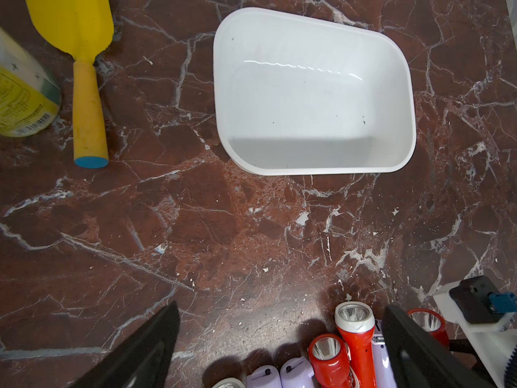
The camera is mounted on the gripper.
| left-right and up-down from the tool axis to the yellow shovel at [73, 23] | left 0.211 meters / up 0.133 meters |
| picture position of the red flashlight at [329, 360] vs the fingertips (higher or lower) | lower |
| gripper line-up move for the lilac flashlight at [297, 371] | right 0.020 meters / down 0.197 meters |
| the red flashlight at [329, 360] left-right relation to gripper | right |
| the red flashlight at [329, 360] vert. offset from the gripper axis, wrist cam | down 0.183 meters |
